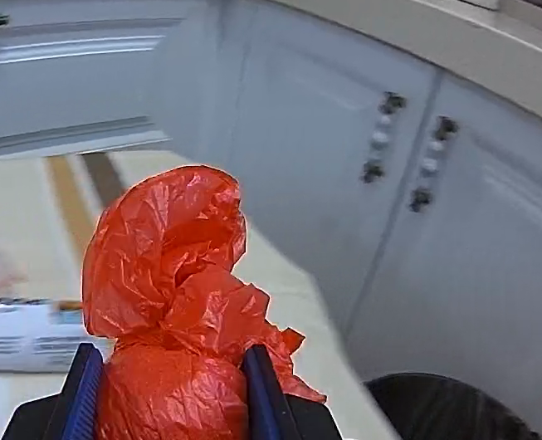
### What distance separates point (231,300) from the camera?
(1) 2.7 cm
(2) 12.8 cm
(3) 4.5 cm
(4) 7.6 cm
(2) 12.8 cm

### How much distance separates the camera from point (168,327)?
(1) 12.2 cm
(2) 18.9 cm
(1) 12.2 cm

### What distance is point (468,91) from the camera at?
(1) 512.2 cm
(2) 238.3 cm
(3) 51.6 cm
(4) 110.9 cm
(3) 51.6 cm

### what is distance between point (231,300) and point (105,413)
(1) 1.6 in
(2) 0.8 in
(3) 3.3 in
(1) 1.6 in

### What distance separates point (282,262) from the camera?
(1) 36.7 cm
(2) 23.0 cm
(1) 36.7 cm

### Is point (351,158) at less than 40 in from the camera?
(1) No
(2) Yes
(2) Yes

